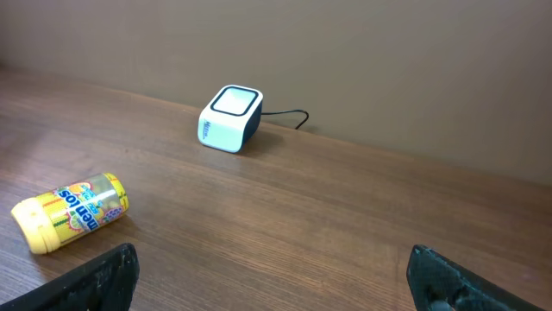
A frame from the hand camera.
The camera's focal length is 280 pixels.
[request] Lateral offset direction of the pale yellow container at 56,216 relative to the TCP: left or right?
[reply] Left
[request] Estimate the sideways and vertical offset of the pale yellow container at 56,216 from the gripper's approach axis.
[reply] Left by 213 mm, down by 96 mm
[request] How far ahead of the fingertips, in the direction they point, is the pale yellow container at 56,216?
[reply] 148 mm
